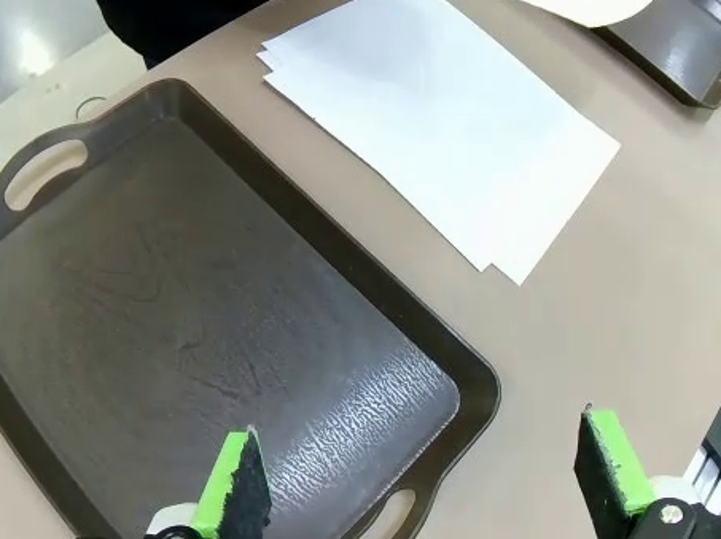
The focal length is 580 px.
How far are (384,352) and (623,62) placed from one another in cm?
45.8

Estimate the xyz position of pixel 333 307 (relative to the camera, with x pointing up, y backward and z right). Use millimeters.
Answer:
(-28, -424, -20)

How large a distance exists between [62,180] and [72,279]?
0.091m

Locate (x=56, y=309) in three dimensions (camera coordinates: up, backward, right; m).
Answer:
(-0.031, -0.391, -0.228)

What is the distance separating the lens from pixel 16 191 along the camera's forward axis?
1.376 ft

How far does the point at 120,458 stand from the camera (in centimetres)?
35.6

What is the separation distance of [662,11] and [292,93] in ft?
1.756

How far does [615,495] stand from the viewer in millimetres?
96

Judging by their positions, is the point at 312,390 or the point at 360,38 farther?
the point at 360,38

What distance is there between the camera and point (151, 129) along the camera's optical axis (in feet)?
1.521

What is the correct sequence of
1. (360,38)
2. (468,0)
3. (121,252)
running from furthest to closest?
1. (468,0)
2. (360,38)
3. (121,252)

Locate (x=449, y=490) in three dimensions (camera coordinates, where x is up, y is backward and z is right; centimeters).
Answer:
(-15.7, -38.5, 6.2)

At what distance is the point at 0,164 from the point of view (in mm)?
1414

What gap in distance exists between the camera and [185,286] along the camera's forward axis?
41.3 centimetres

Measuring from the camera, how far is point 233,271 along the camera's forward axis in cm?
42.4

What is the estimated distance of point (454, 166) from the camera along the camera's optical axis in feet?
1.629

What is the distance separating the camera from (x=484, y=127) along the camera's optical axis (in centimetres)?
52.1

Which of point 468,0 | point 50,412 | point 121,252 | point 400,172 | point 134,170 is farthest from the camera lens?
point 468,0

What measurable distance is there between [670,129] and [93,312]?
59.9 centimetres

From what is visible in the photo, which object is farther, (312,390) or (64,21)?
(64,21)

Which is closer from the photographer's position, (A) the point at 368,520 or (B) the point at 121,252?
(A) the point at 368,520

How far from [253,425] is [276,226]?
15.3 cm

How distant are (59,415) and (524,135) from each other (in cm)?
46.5
